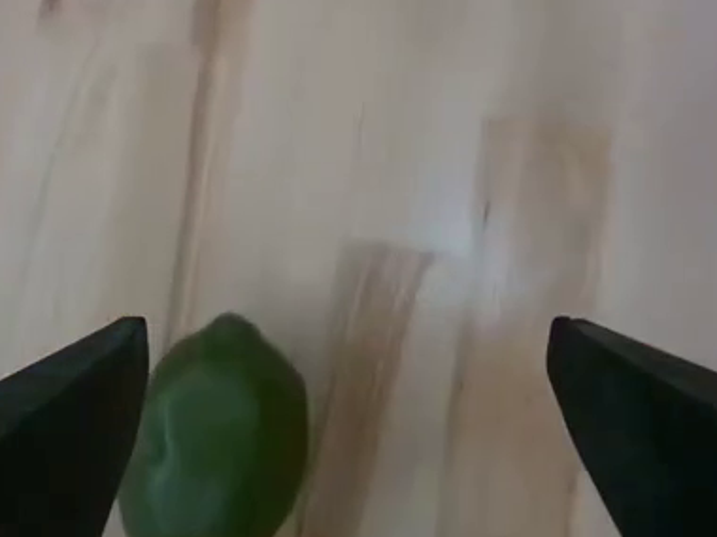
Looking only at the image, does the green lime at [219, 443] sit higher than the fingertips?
No.
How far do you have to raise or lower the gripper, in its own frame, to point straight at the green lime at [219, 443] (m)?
It's 0.055m down.
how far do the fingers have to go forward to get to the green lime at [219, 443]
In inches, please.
About 1.6in, forward only.
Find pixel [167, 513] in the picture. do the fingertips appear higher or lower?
The fingertips are higher in the picture.
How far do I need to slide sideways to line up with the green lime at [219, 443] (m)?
Estimate: 0.031m to the left.
